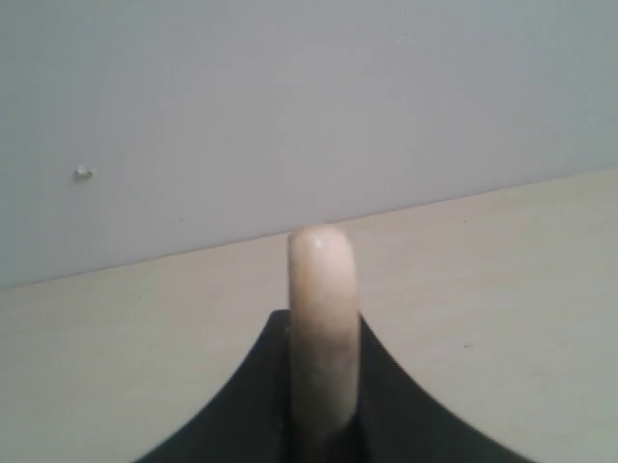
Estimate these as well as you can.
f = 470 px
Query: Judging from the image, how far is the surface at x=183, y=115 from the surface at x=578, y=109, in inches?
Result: 14.7 inches
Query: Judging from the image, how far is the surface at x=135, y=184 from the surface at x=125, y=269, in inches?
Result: 4.5 inches
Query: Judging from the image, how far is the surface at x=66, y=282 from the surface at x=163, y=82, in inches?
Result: 11.7 inches
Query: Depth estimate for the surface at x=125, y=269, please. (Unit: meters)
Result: 0.581 meters
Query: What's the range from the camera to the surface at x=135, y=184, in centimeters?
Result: 53.3 centimeters
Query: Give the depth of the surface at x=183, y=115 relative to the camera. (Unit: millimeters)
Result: 484 millimeters
